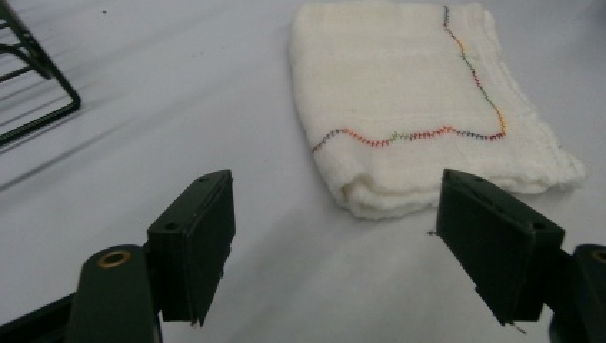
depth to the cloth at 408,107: 17cm
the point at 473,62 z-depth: 19cm
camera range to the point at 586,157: 18cm
